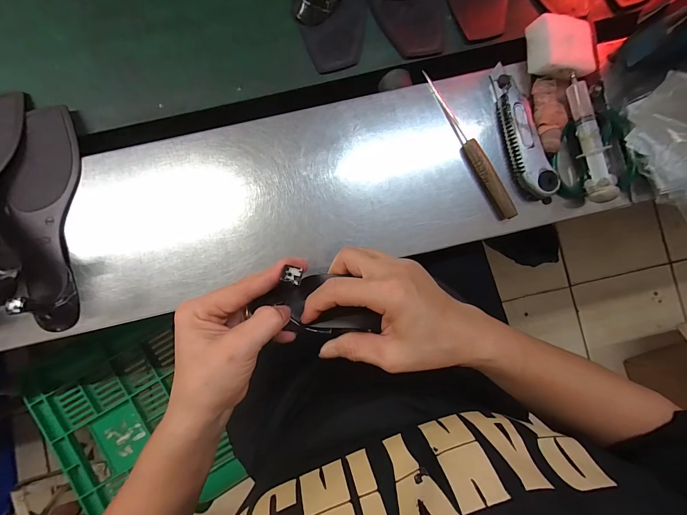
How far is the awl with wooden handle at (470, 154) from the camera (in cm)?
36.0
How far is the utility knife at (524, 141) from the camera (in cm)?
36.1
